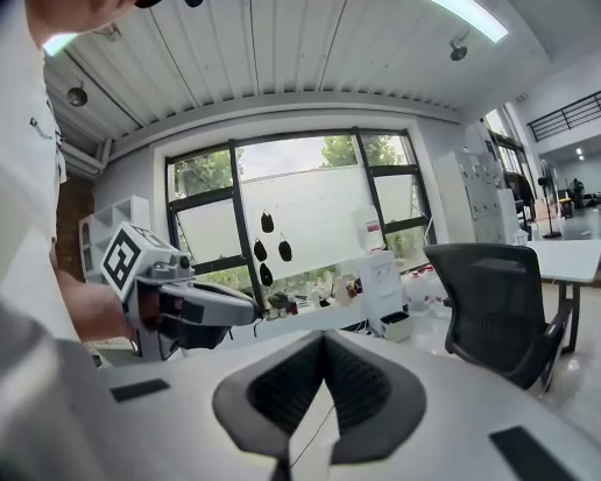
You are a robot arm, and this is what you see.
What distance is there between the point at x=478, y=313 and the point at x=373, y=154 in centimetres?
About 241 cm.
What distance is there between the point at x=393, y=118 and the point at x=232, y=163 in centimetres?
About 229 cm.
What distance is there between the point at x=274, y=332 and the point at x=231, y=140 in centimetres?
About 236 cm.
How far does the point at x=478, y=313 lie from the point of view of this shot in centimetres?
About 48 cm.
